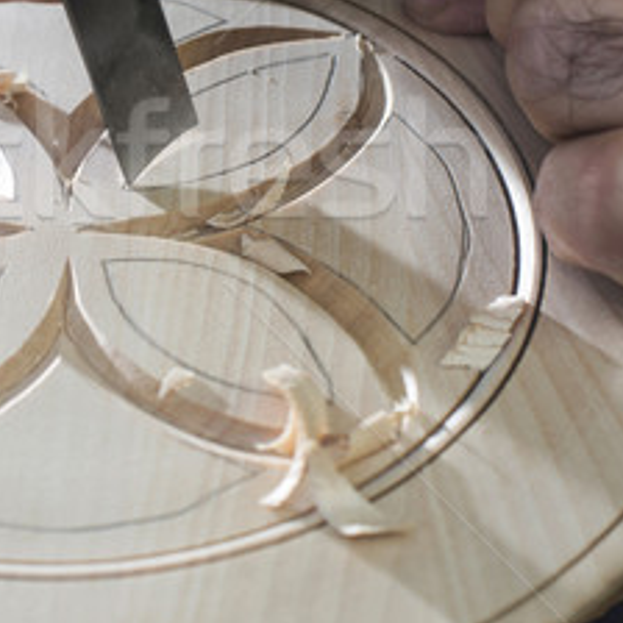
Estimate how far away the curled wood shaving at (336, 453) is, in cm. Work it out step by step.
Edges: (267, 372), (398, 532)
True span ≈ 4.3 cm
Span in the image = √((398 − 267)² + (532 − 372)²) = 207 px
Focal length ≈ 2390 px
Distance = focal length × true span / span in the image = 2390 × 4.3 / 207 = 49.6 cm
